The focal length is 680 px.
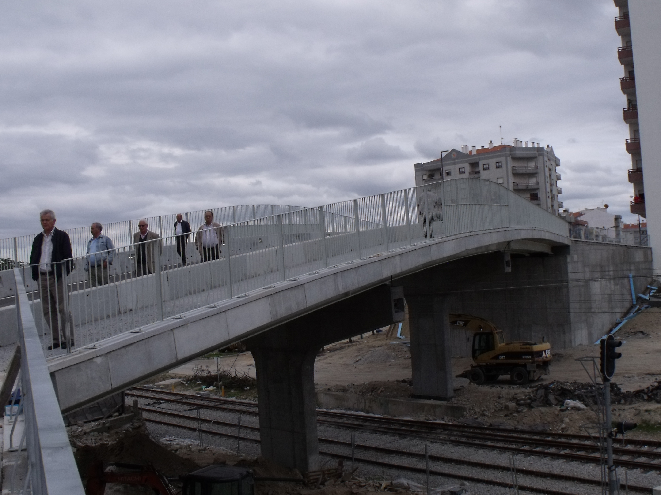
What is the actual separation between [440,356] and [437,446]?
7.25m

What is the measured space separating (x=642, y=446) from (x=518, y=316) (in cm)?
1803

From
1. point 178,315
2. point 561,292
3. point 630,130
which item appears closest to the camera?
point 178,315

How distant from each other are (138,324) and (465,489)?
9.68 m

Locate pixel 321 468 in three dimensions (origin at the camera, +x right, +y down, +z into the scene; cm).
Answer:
(-23, 615, 1907)

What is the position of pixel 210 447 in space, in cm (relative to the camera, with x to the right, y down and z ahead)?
(-394, 657, 2266)

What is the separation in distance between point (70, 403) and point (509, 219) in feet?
64.6

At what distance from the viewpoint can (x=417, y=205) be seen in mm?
17980

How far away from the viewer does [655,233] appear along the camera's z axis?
47.2m

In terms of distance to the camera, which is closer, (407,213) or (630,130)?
(407,213)

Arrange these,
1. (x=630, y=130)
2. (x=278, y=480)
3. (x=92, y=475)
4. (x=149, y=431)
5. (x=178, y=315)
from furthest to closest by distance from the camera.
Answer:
(x=630, y=130)
(x=149, y=431)
(x=278, y=480)
(x=92, y=475)
(x=178, y=315)

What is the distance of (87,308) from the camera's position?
29.3 ft

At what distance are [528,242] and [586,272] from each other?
354 inches

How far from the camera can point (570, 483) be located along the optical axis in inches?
607

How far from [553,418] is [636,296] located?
24944 mm

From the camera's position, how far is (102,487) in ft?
41.3

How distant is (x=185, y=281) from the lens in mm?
10483

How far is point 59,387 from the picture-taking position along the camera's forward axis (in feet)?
26.7

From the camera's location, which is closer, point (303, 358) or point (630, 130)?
point (303, 358)

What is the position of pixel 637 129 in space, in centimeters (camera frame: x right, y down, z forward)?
(2404, -925, 5284)

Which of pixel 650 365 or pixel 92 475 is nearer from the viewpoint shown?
pixel 92 475

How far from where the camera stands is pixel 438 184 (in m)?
19.3

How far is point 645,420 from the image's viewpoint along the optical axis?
67.7 ft
